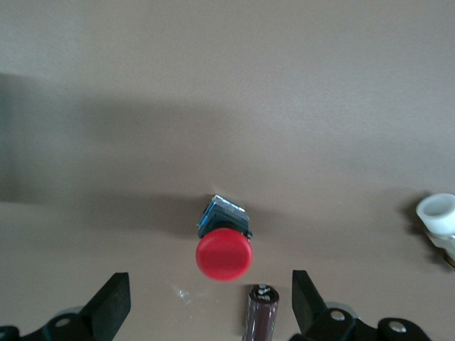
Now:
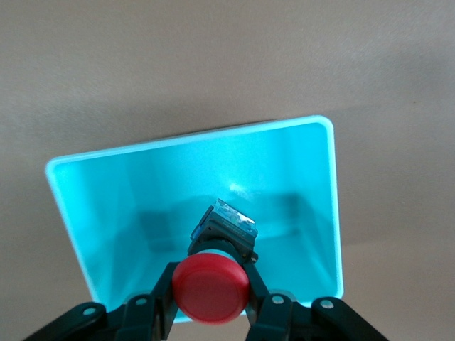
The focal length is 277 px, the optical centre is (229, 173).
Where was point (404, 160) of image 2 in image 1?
[61, 138]
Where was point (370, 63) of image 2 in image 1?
[27, 44]
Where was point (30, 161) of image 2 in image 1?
out of view
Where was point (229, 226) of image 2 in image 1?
moved
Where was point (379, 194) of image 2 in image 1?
[40, 163]
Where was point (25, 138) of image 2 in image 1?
out of view
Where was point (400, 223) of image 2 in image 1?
[60, 195]
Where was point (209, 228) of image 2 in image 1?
moved
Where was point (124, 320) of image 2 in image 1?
on the gripper
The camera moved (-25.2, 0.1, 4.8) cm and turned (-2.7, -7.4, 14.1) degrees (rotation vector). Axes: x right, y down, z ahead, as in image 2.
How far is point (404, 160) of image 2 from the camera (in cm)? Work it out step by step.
Same point in image 1: (61, 138)
Lens distortion: small
Corrected for the turn = (61, 138) rotated by (2.7, 7.4, -14.1) degrees = (101, 163)
Parallax in x = 101 − 404 = -303 px
Pixels from centre = 101 − 229 = -128 px
Depth = (focal length × move right − pixels from centre × move ahead) ÷ parallax = (277 × (-25.2) − (-128) × 4.8) ÷ (-303) = (-6980.4 − (-614.4)) ÷ (-303) = -6366 ÷ (-303) = 21.0 cm
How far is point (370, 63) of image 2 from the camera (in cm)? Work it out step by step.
Same point in image 1: (27, 44)
Lens distortion: small
Corrected for the turn = (27, 44) rotated by (2.7, 7.4, -14.1) degrees = (50, 86)
Parallax in x = 50 − 370 = -320 px
Pixels from centre = 50 − 229 = -179 px
Depth = (focal length × move right − pixels from centre × move ahead) ÷ parallax = (277 × (-25.2) − (-179) × 4.8) ÷ (-320) = (-6980.4 − (-859.2)) ÷ (-320) = -6121.2 ÷ (-320) = 19.1 cm
